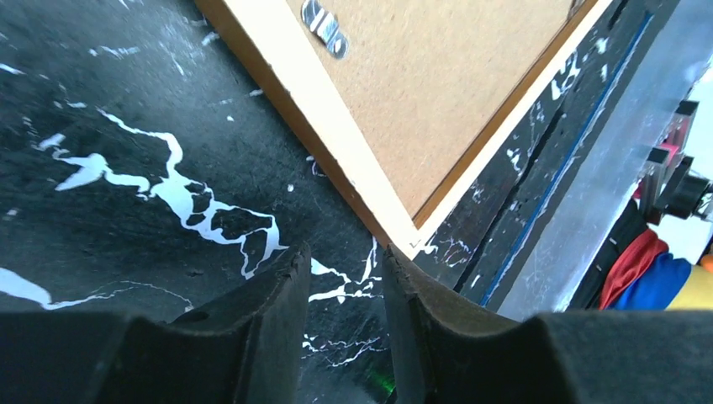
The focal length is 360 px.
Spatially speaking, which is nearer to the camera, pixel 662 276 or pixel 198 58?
pixel 198 58

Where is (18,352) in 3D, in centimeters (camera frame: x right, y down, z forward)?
(-2.9, 1.3, 3.1)

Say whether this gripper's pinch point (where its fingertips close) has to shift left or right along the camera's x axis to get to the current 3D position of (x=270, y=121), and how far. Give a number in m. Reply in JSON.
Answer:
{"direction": "left", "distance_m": 0.026}

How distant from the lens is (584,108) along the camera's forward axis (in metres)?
0.351

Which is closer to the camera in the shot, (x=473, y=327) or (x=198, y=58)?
(x=473, y=327)

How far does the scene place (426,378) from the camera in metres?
0.065

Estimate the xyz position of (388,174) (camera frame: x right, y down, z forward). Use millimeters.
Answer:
(18, -15, 174)

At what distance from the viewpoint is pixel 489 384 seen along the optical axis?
0.045 m

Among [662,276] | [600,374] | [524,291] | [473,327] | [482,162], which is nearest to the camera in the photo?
[600,374]

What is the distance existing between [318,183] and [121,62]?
8.4 centimetres

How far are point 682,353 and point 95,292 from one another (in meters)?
0.138

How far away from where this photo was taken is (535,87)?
0.731 ft

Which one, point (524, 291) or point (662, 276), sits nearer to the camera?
point (524, 291)

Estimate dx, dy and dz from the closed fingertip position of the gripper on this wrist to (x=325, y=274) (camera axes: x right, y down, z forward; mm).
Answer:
(-10, 18, 38)

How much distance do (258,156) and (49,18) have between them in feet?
0.220

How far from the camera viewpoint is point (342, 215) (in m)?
0.178

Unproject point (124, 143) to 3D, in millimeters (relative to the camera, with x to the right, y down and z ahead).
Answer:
(-65, -18, 103)

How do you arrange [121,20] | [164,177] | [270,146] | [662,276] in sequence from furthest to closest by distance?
1. [662,276]
2. [270,146]
3. [164,177]
4. [121,20]

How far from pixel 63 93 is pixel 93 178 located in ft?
0.077

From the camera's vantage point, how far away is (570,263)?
24.00 inches

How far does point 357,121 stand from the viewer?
0.148 meters

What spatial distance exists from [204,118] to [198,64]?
0.016 meters

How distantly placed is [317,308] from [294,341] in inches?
3.41

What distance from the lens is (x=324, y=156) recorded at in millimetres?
140

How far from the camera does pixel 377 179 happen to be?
158 millimetres

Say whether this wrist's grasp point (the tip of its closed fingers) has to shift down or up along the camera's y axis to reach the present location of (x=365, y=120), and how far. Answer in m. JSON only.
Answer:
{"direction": "up", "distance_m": 0.053}

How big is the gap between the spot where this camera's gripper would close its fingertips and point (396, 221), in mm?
40
